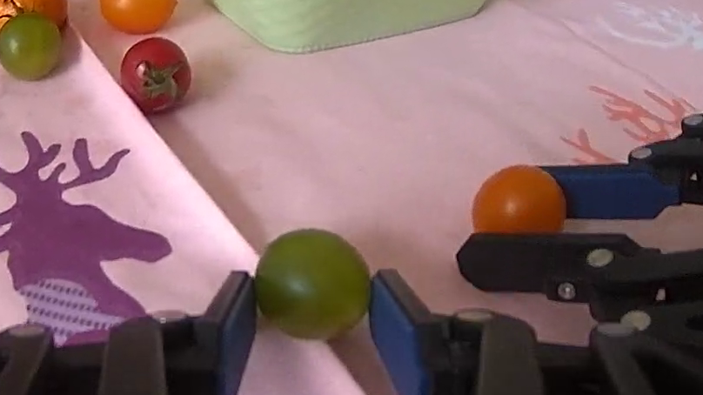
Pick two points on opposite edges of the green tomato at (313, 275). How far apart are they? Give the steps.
Actual size ≈ 2.6 cm
Edge pixels: (313, 229), (313, 339)
Size in the image = 339 - 229 = 110 px
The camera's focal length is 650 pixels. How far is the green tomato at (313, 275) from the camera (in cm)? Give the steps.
Distance from the camera = focal length * actual size / size in the image = 650 * 2.6 / 110 = 15.4 cm
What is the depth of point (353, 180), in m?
0.223
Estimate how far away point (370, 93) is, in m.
0.269
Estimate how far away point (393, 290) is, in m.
0.132
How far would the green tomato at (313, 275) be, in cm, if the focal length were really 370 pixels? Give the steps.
Distance from the camera = focal length * actual size / size in the image = 370 * 2.6 / 110 = 8.7 cm
